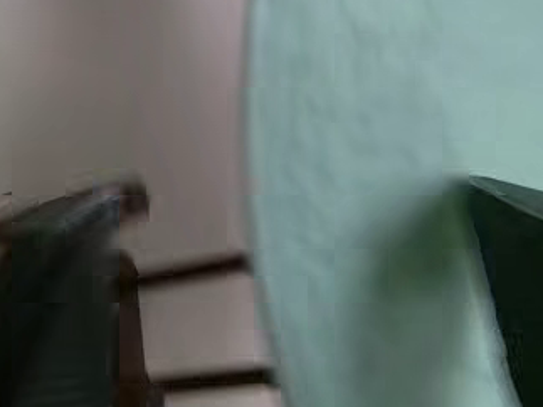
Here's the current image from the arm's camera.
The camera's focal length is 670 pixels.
How far is the spot at pixel column 385, row 172 located from the spot at pixel column 463, row 328? I need it in cm.
Straight line: 2.9 centimeters.

Guess how far the spot at pixel column 463, row 328 is from the lens. I need it in cm.
Its depth is about 10.8 centimeters.

Measure the straight-line distance from the spot at pixel column 464, row 185 to the spot at pixel column 347, row 286. I need it in cm.
It's about 2.9 centimeters.

How far away does the spot at pixel column 417, row 365 sit from the point where this was shot? I need it in cm.
The camera is 10.1 centimeters from the spot at pixel column 417, row 365.

If I'm looking through this camera, how far away is the spot at pixel column 347, row 286? I need it in cm.
9.2 centimeters or so.

Now find how far the spot at pixel column 333, row 100 is from the spot at pixel column 498, row 184. I need it in cm.
Roughly 2.8 centimeters in a straight line.

Tell me how far into the scene the spot at pixel column 498, row 184 sits, measured from the camera. I need it in cm.
Close to 9.9 centimeters.

Report the depth value at the spot at pixel column 385, row 172. I need it in cm.
Close to 9.8 centimeters.

